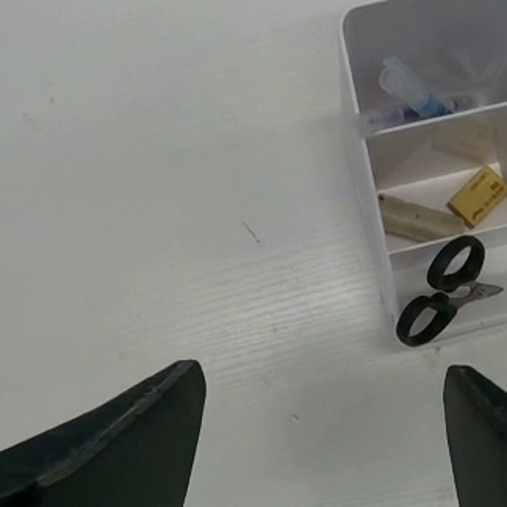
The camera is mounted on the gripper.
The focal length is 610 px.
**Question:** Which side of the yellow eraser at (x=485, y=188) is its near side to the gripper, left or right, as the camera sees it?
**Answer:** Left.

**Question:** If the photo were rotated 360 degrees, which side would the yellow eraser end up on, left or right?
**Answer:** Right.

